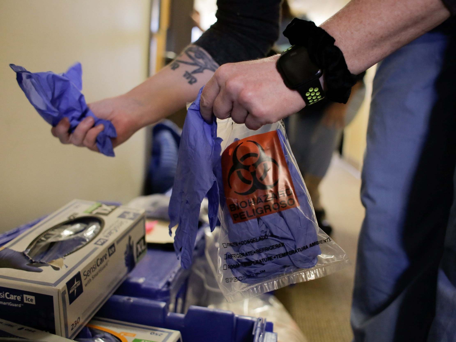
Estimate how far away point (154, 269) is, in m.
0.722
